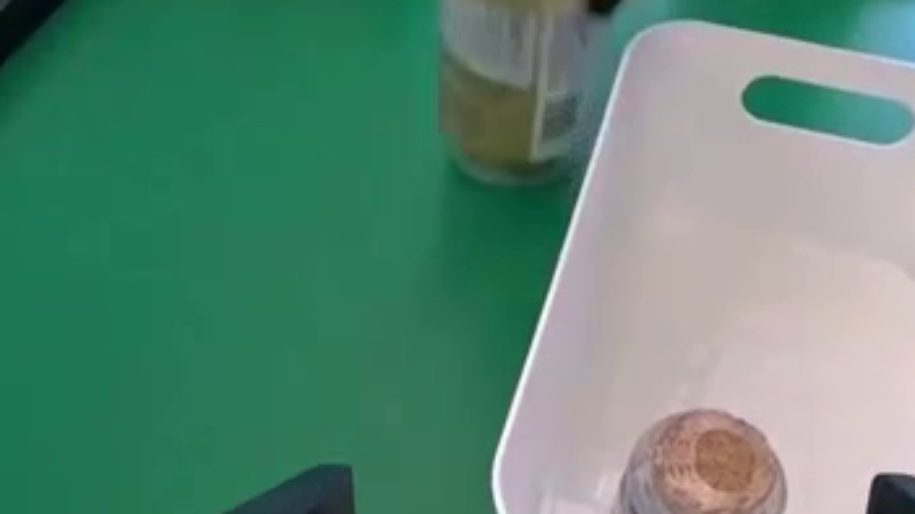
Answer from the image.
> Name the horizontal side of the white bin at (796, 288), as seen in the picture, where the gripper is.
left
> Starting from the white bin at (796, 288), which way in the image do you go to reach the spice jar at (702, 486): up or down?
down
> Which lateral direction should the spice jar be displaced in so that it is horizontally centred in the frame, the camera remaining stationary?
left
> With respect to the camera, is the spice jar moved farther or closer when it's brought to the white bin at (796, 288)?
farther
